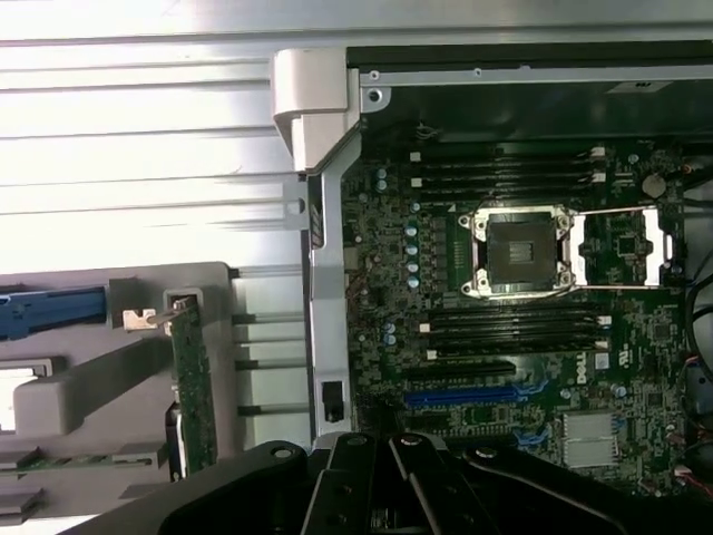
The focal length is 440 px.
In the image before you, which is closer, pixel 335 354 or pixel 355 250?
pixel 335 354

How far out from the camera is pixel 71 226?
0.371 metres

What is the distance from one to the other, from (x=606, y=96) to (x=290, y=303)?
0.272m

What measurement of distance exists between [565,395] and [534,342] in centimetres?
5.3

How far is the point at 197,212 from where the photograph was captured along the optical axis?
373mm

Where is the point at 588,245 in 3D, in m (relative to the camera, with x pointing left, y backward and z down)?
(-0.194, -0.363, -0.022)

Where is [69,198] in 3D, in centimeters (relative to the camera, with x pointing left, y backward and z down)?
(24.4, -37.1, -6.3)

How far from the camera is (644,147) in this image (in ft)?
1.191

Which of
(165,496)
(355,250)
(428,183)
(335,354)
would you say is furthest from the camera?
(428,183)

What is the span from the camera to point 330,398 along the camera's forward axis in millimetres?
211

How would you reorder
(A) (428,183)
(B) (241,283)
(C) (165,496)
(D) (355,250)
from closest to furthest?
(C) (165,496)
(D) (355,250)
(A) (428,183)
(B) (241,283)

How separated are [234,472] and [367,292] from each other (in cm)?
26.2

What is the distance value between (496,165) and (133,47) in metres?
0.321

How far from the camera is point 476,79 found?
20.9 centimetres

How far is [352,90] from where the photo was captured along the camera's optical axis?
0.208 metres

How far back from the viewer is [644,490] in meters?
0.373

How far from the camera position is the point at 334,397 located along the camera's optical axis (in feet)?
0.691

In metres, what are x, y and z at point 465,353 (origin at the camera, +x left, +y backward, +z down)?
(-0.090, -0.360, 0.067)

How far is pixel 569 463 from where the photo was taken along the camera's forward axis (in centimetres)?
36.5

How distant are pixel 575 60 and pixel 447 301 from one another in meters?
0.200

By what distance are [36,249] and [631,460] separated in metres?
0.540

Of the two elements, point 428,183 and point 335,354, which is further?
point 428,183

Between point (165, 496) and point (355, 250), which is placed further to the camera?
point (355, 250)
